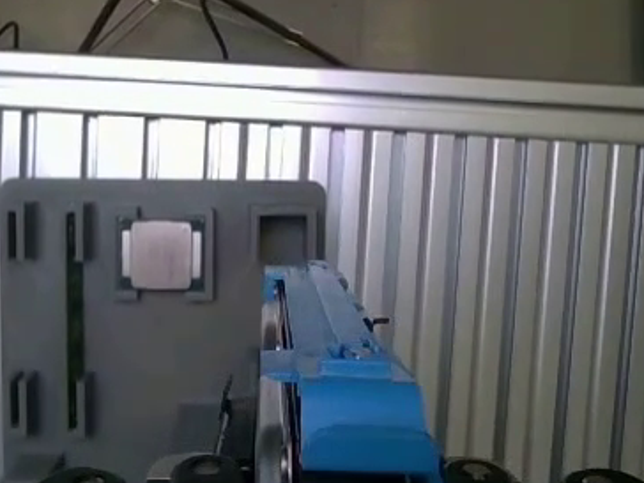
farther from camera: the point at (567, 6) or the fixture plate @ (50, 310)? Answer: the point at (567, 6)
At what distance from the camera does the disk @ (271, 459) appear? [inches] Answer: about 4.8 inches
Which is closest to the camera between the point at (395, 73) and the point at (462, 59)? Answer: the point at (395, 73)
